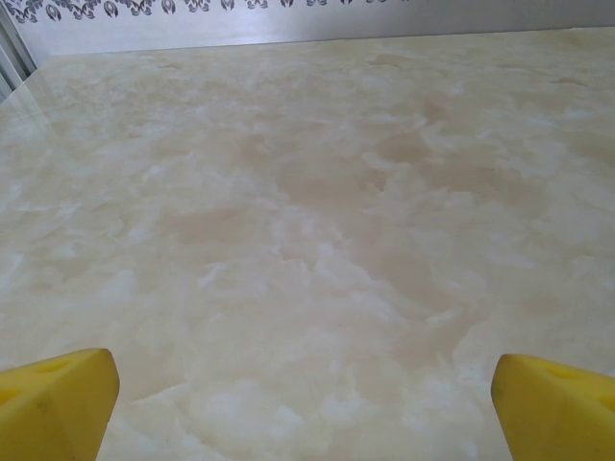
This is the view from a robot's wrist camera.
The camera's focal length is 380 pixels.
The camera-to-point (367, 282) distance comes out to 19.4 cm.
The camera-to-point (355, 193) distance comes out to 24.0 cm.
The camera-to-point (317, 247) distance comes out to 21.2 cm.
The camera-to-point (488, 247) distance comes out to 20.5 cm.
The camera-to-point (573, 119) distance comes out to 28.3 cm.
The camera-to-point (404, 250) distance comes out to 20.7 cm.
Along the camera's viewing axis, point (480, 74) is 33.7 cm out.
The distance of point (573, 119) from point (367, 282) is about 22.3 cm.
